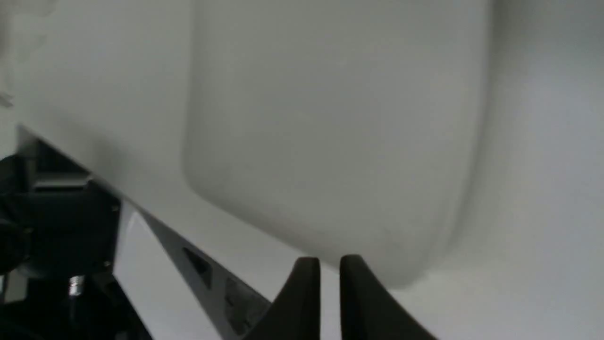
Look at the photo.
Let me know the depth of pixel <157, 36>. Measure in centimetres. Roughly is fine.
42 centimetres.
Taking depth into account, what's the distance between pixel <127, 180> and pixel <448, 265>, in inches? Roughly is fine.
14 inches.
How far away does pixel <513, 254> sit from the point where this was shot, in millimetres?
226 millimetres.
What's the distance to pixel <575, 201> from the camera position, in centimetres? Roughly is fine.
21 centimetres.
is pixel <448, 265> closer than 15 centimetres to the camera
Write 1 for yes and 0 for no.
0
